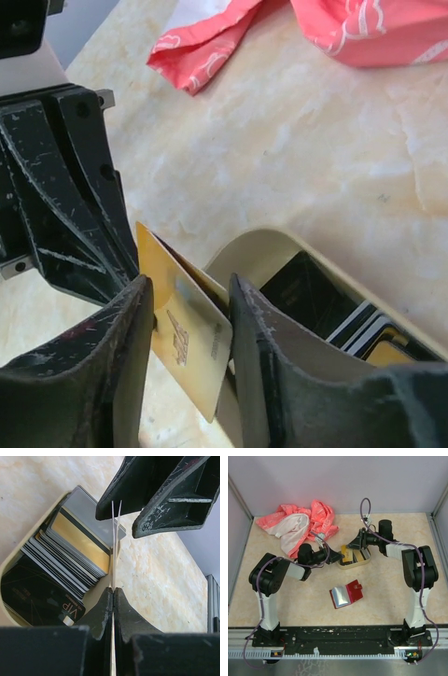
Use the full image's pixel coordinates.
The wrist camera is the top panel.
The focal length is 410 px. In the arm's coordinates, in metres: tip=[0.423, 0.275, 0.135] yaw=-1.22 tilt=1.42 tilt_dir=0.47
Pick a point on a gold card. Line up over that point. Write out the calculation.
Gold card: pixel (193, 330)
Going straight down, the gripper lands at: (192, 282)
Offset right in the picture ≈ -0.012 m
Offset up in the picture ≈ -0.012 m
Picture right, in the arm's axes = (cos(yaw), sin(yaw)) = (cos(-1.22), sin(-1.22)) = (0.344, -0.939)
Picture up, in the arm's axes = (-sin(yaw), cos(yaw)) = (0.939, 0.344)
Move = offset right · picture right + offset up · picture up = -0.012 · (0.344, -0.939) + (-0.012) · (0.939, 0.344) = (-0.015, 0.007) m
New position = tip + move = (0.423, 0.275) + (-0.015, 0.007) = (0.408, 0.282) m
Distance to move = √((-0.015)² + 0.007²) = 0.017 m
Already lined up (within 0.02 m)? 0.017 < 0.02, so yes
